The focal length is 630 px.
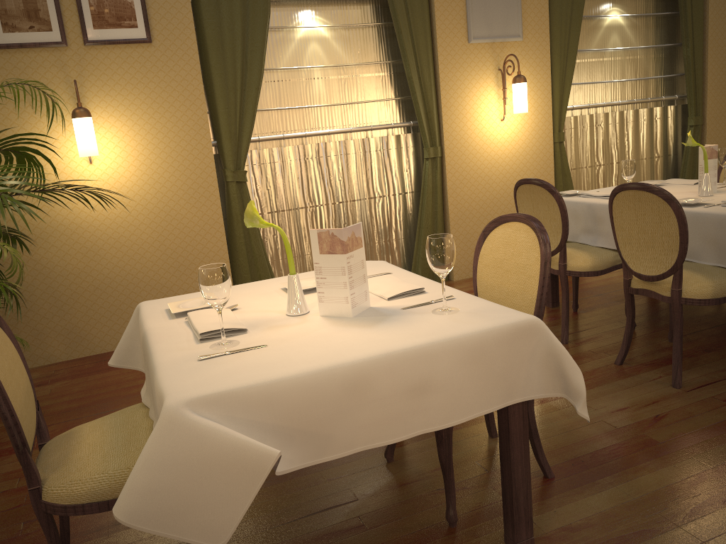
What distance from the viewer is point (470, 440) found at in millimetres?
2632

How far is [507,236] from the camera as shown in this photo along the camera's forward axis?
233 centimetres

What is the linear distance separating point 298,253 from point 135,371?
1.57 m

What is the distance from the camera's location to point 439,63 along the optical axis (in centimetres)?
495

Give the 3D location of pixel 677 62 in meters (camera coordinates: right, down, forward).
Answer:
(3.09, -2.06, 6.18)

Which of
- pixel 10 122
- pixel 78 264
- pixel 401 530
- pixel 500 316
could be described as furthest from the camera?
pixel 78 264

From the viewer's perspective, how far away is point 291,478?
2.48 m

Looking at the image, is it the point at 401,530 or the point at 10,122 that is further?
the point at 10,122

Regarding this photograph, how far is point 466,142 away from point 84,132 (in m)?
2.88

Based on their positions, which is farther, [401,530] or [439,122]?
[439,122]

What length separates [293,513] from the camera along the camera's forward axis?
2.24 metres

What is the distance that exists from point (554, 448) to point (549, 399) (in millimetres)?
465

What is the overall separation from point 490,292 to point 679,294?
3.47ft

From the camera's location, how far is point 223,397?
1438 millimetres

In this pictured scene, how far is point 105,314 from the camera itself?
14.1ft

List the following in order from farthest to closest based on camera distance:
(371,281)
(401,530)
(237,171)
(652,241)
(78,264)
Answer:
1. (237,171)
2. (78,264)
3. (652,241)
4. (371,281)
5. (401,530)

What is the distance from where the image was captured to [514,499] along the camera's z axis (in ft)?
6.17

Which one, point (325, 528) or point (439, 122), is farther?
point (439, 122)

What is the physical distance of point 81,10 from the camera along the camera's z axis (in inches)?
155

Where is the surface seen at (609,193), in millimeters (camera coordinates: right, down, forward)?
(1605, -515, 4097)

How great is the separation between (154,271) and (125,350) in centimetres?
206

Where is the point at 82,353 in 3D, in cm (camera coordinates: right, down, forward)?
(-191, 55, 428)

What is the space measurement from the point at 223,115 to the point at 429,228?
1.86 m
